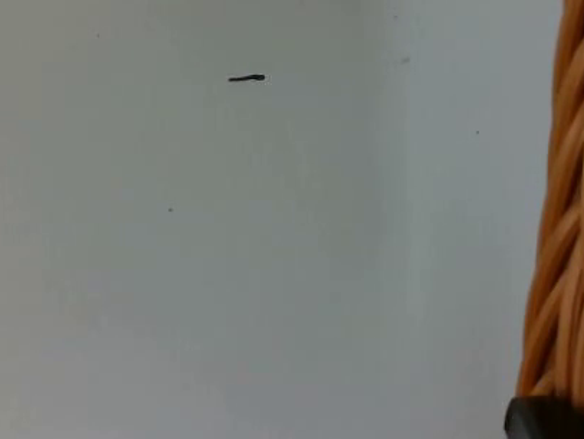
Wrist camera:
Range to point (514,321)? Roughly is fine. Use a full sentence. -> The scene depth at point (514,321) is 16 inches.
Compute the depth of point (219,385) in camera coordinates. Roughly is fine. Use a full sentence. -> The distance from the camera to point (219,385) is 14 inches.
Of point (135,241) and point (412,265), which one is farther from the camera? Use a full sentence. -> From the camera's viewpoint, the farther of point (412,265) and point (135,241) is point (412,265).
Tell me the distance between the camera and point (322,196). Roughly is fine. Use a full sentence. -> Along the camera's viewing axis, point (322,196) is 14 inches out.
